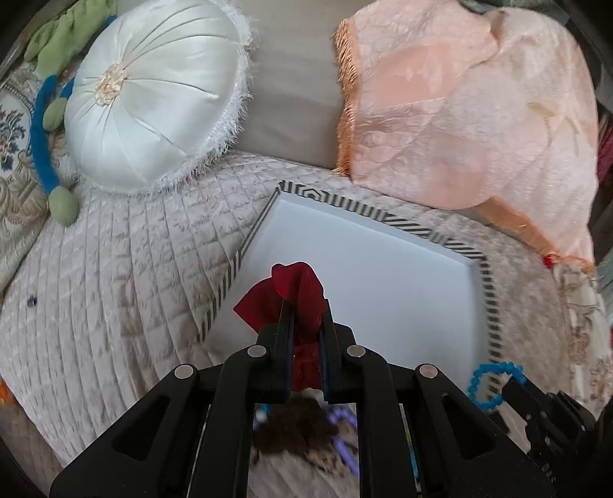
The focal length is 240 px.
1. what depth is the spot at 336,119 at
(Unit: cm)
It's about 35.5 cm away.
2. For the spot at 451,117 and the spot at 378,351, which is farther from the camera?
The spot at 451,117, it's more distant.
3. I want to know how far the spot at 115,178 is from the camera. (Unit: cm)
Roughly 26.5 cm.
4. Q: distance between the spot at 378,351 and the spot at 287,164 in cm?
roughly 35.1 cm
